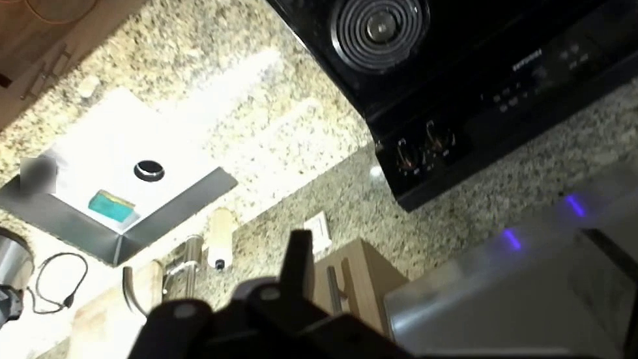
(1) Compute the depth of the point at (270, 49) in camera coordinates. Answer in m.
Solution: 1.112 m
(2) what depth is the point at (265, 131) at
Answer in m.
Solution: 1.250 m
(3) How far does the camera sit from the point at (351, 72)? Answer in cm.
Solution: 111.5 cm
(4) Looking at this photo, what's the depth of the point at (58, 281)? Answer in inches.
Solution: 58.5 in
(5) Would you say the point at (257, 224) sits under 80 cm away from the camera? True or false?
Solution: False
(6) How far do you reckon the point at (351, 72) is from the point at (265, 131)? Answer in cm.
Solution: 28.0 cm
